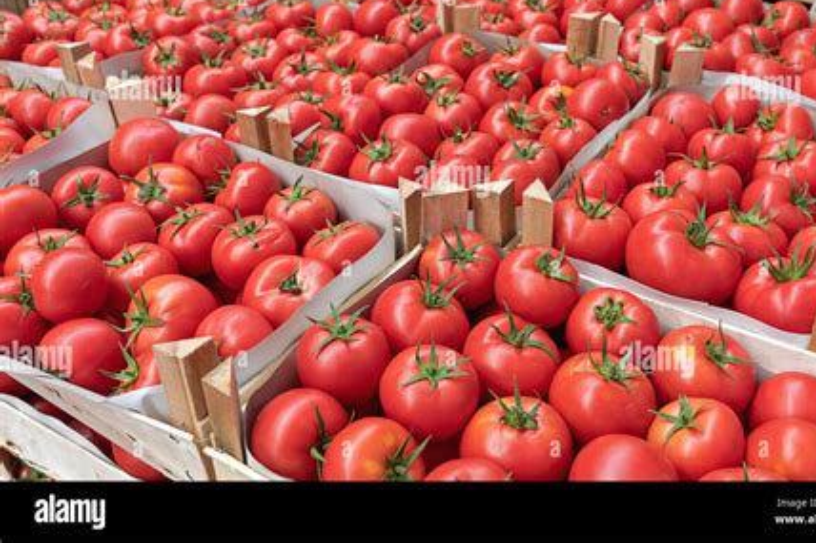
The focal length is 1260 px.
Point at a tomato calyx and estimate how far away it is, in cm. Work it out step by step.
Position in the image: (435, 368)
Edges: (403, 382), (469, 359)
Span in pixels = sqrt((469 - 403)**2 + (382 - 359)**2) = 70 px
Real span ~ 5.2 cm
Depth = focal length * real span / span in pixels = 1260 * 5.2 / 70 = 93.6 cm
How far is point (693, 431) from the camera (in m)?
0.897
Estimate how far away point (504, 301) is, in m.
1.012
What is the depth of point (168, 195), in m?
1.167
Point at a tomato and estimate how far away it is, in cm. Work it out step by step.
Position in the image: (681, 258)
Edges: (632, 235), (736, 282)
Span in pixels = sqrt((736 - 632)**2 + (282 - 235)**2) = 114 px
Real span ~ 9.5 cm
Depth = focal length * real span / span in pixels = 1260 * 9.5 / 114 = 105.0 cm
